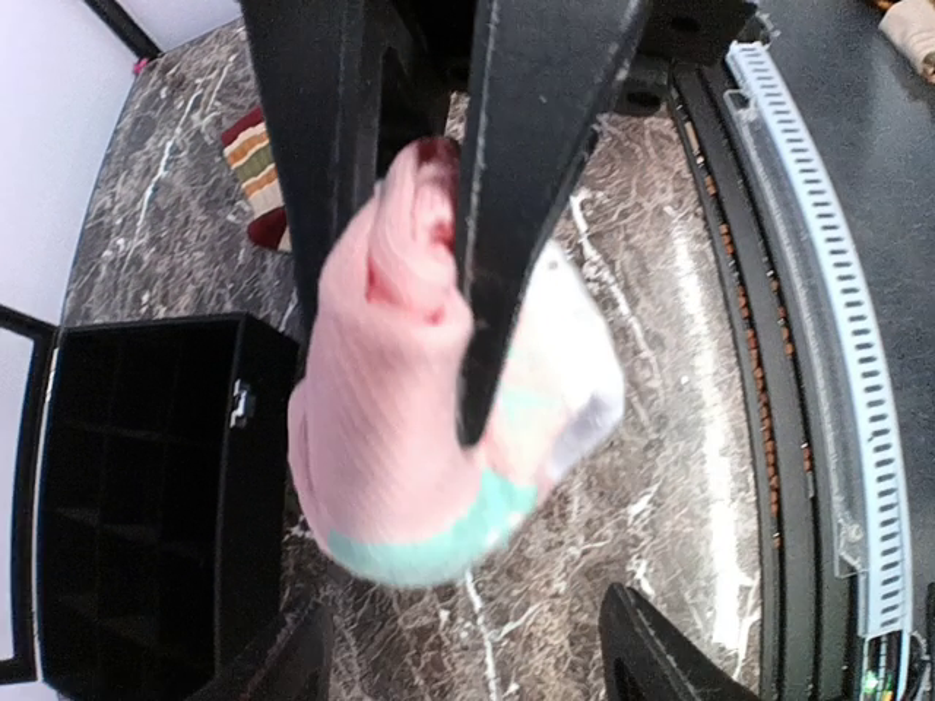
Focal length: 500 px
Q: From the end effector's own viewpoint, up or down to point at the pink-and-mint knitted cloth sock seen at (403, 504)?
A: Up.
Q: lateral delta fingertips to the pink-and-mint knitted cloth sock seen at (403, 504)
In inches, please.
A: Left 0.4 inches.
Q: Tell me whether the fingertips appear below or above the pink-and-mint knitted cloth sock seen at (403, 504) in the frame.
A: Below.
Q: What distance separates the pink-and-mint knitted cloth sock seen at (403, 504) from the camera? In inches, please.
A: 2.6 inches.
